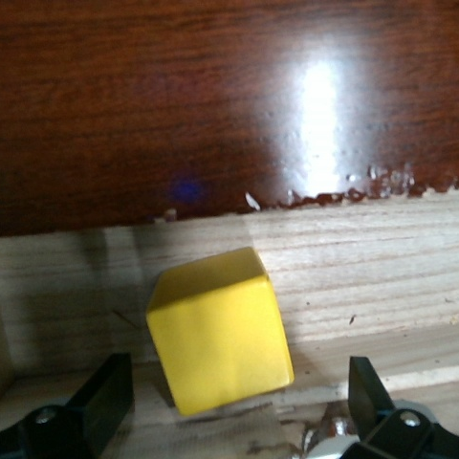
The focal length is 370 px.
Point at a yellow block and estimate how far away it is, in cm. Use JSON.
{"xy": [217, 330], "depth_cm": 13.9}
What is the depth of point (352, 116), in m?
0.10
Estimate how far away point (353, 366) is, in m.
0.14
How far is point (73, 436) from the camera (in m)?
0.10
